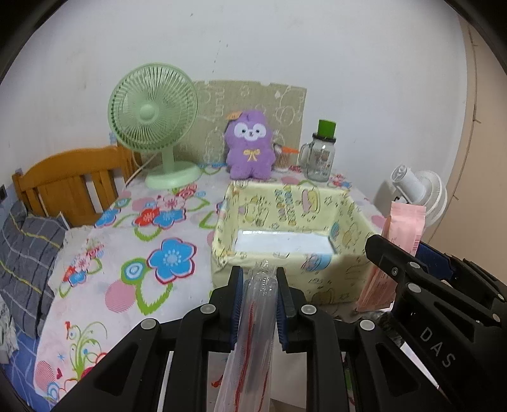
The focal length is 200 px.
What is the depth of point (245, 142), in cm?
49.3
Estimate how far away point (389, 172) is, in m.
0.721
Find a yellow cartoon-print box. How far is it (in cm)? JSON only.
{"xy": [294, 272], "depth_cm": 17.9}
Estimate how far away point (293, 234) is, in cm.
32.8
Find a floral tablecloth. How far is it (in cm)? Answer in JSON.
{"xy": [126, 253], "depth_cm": 27.6}
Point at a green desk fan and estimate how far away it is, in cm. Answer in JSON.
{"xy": [155, 126], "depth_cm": 33.6}
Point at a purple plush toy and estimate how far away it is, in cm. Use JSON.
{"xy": [250, 146], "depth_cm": 49.4}
